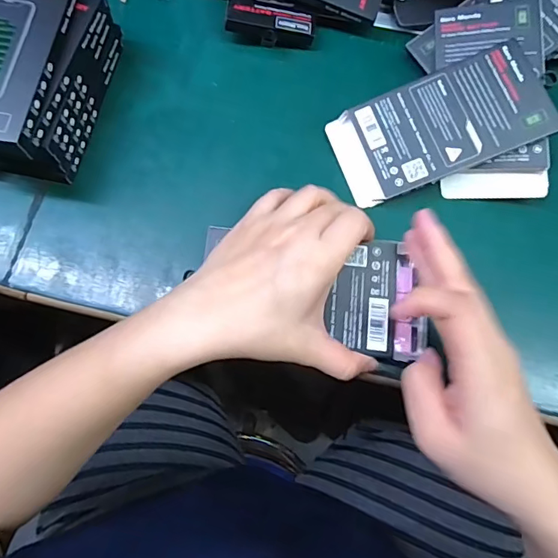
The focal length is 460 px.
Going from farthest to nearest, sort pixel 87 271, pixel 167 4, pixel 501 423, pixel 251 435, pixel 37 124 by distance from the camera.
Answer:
pixel 251 435
pixel 167 4
pixel 87 271
pixel 37 124
pixel 501 423

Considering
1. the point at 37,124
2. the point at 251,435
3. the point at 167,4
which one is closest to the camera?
the point at 37,124

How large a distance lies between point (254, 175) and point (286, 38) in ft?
0.401

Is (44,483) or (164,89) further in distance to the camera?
(164,89)

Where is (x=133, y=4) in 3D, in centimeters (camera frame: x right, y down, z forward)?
(-13.6, -25.4, 38.5)

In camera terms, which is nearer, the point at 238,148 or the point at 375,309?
the point at 375,309

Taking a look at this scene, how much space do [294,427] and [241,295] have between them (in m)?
0.779

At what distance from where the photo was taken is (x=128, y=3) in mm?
384

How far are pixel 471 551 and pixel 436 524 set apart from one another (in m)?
0.033

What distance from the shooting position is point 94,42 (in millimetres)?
321

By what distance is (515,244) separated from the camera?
35.4 centimetres

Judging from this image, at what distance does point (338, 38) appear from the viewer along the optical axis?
38.8 cm

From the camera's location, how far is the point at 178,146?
357 millimetres

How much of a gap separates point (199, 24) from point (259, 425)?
30.58 inches

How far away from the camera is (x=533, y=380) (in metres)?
0.341

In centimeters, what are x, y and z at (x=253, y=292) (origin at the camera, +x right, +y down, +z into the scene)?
(-1.5, 0.6, 27.7)

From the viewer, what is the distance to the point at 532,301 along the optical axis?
349 millimetres

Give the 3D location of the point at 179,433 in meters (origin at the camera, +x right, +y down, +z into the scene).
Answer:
(-0.111, 0.164, 0.549)

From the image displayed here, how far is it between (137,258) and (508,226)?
0.282m

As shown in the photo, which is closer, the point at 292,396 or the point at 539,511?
the point at 539,511

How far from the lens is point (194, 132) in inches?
14.23

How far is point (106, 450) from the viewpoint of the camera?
503 mm

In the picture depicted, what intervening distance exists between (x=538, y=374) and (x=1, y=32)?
0.437m
